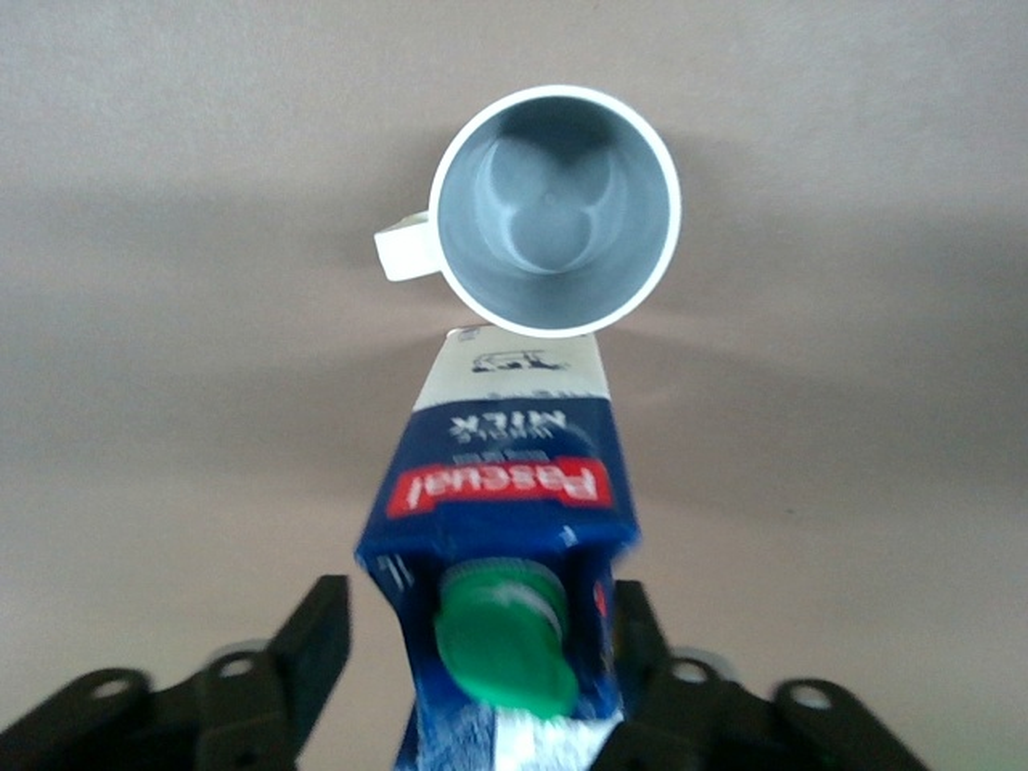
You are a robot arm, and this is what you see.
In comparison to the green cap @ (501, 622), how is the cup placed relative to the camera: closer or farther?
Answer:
Farther.
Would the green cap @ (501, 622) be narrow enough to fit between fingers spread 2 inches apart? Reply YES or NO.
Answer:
YES.
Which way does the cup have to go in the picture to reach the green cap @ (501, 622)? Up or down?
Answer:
Down.
